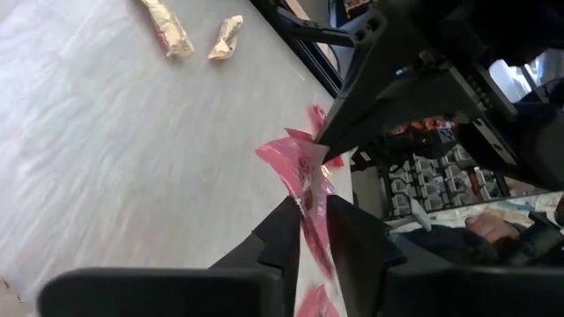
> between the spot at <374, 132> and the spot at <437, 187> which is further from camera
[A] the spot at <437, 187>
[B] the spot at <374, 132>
A
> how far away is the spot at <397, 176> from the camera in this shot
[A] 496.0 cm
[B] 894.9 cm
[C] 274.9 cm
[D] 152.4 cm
C
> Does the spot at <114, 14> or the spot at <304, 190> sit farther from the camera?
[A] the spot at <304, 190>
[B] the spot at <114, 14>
B
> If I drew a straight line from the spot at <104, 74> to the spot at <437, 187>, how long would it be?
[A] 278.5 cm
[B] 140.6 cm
A
